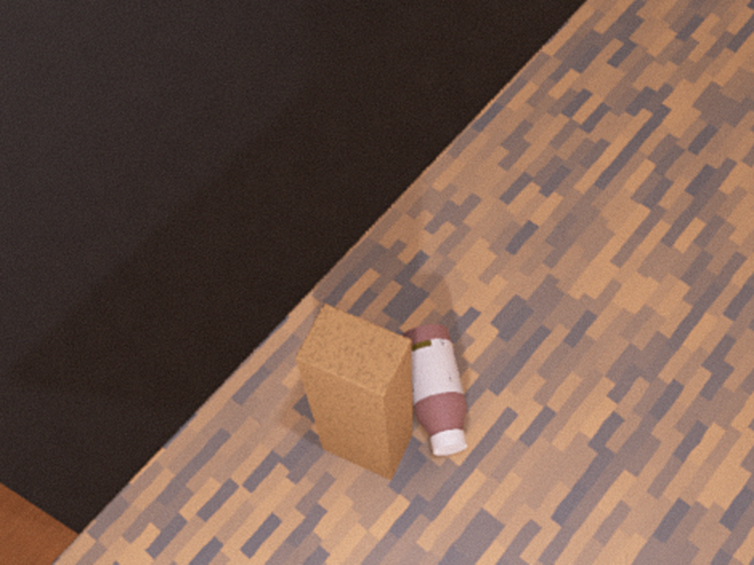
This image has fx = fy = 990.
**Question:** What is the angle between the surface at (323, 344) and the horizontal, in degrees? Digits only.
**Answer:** 0

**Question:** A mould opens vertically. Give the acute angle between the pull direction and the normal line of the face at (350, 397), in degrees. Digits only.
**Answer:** 90

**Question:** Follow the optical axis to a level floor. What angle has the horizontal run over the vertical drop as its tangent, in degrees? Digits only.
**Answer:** 26

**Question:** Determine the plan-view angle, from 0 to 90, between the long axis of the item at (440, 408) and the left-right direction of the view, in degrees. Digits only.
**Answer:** 79

